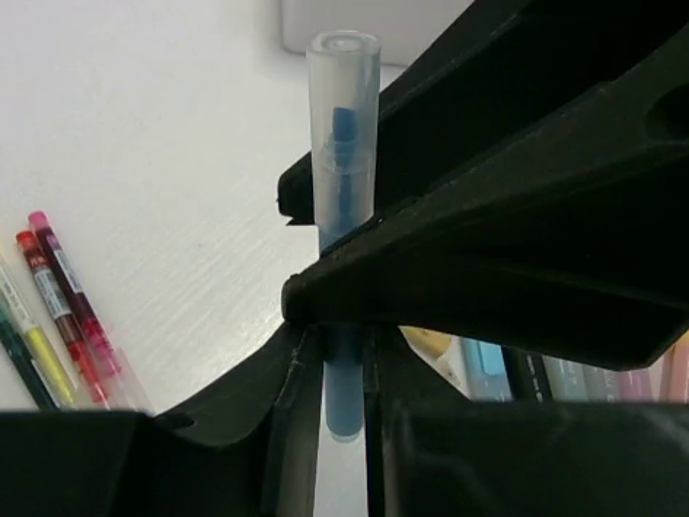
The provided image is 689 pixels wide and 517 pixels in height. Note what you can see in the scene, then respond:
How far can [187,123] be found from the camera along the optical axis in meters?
0.394

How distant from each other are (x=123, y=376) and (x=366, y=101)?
0.266 m

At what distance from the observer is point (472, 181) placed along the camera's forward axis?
0.094 meters

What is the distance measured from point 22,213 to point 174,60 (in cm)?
15.3

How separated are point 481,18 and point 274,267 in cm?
26.8

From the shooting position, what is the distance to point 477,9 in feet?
0.370

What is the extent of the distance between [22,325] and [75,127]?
0.447 feet

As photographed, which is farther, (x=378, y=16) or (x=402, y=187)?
(x=378, y=16)

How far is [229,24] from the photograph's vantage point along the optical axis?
44.0 centimetres

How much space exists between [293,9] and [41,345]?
275 mm

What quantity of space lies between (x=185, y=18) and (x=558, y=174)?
0.417 meters

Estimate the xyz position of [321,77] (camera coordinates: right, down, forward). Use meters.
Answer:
(-0.004, -0.031, 0.096)

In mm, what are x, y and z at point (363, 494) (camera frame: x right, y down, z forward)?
(11, 131, 318)

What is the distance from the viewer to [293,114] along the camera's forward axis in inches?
16.45

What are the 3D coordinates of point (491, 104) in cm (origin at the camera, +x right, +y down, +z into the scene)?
(3.1, -3.3, 12.0)

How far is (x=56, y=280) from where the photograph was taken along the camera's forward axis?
12.82 inches

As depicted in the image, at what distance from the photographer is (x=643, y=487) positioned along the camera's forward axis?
1.25 inches

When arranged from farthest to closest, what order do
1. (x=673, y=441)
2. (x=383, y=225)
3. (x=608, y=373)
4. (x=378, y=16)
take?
(x=378, y=16) → (x=608, y=373) → (x=383, y=225) → (x=673, y=441)

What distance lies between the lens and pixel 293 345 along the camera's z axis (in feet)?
0.368

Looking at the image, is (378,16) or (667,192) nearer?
(667,192)

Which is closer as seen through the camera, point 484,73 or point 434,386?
point 434,386

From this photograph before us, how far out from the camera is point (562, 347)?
0.116 metres

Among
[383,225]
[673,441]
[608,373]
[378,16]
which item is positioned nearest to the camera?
[673,441]
